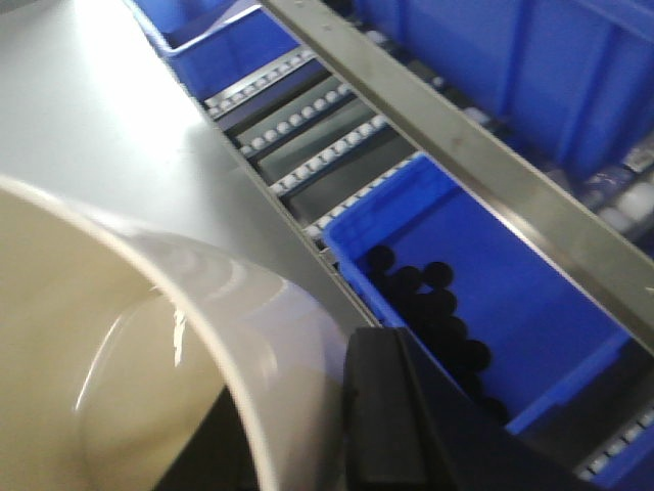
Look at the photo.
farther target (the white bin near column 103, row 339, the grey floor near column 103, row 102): the grey floor
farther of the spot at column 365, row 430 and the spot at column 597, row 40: the spot at column 597, row 40
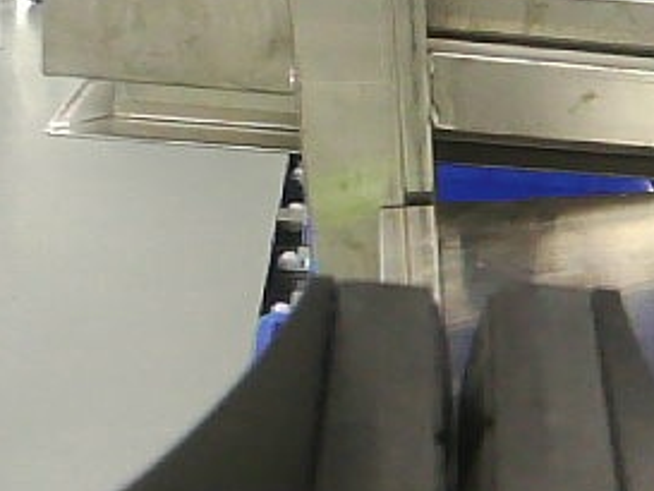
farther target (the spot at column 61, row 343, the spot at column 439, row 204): the spot at column 61, row 343
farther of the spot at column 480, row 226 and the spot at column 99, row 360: the spot at column 99, row 360
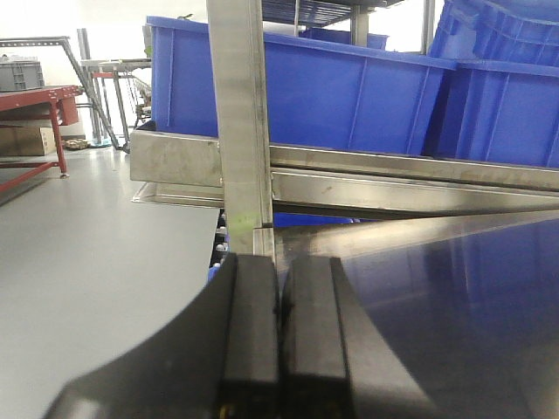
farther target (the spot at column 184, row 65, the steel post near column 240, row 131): the spot at column 184, row 65
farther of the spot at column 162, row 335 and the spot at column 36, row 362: the spot at column 36, row 362
